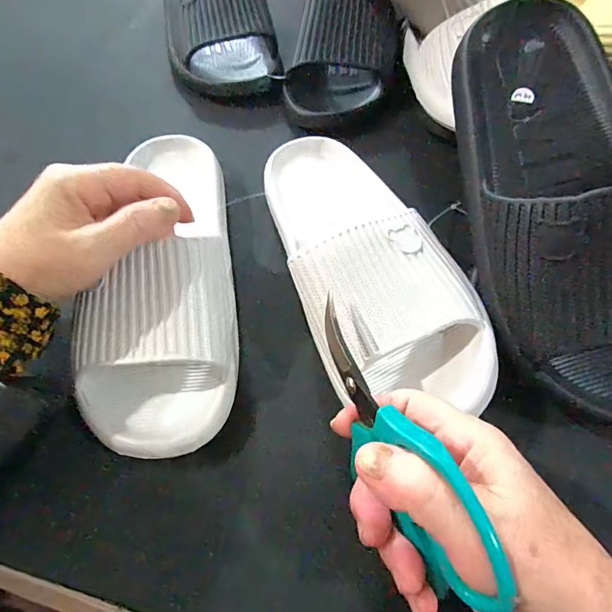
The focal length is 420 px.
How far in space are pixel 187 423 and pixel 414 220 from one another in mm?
192

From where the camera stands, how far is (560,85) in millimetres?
266

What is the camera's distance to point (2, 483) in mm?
243

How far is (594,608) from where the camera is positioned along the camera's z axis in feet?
0.49

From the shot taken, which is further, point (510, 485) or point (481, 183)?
point (481, 183)

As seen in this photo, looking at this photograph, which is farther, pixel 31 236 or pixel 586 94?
pixel 586 94

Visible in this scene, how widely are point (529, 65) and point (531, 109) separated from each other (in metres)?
0.03

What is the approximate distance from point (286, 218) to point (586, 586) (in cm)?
26.9

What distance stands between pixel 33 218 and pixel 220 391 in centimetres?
13.7

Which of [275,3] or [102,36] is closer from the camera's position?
[275,3]

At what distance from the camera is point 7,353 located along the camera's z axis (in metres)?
0.23

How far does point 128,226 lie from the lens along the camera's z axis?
0.771 ft

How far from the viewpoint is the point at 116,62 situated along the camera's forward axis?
913 mm

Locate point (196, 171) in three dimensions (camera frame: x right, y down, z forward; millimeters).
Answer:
(-90, -110, 347)

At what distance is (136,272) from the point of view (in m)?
0.25

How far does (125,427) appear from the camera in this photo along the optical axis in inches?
9.77

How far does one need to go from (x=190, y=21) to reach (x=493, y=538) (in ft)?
1.65

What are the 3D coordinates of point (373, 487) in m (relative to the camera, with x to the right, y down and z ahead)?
(0.028, 0.074, 0.173)

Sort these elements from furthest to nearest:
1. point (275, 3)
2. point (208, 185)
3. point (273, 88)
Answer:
point (275, 3) > point (273, 88) > point (208, 185)

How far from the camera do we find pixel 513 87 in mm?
274

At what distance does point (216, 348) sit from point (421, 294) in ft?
0.41

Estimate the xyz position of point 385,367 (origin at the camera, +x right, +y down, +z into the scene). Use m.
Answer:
(0.049, 0.038, 0.264)

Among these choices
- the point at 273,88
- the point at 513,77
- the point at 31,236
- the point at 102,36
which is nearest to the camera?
the point at 31,236
